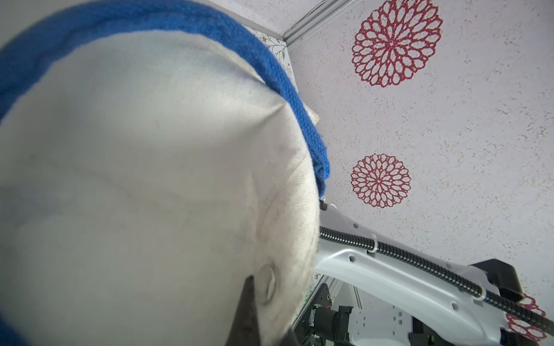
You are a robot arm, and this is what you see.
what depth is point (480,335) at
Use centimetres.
18.8 centimetres
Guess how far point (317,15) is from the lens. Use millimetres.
633 millimetres
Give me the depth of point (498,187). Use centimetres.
51.6 centimetres
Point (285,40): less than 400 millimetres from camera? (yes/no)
no
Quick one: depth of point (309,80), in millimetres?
729 millimetres
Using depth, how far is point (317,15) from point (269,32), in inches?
6.3 inches
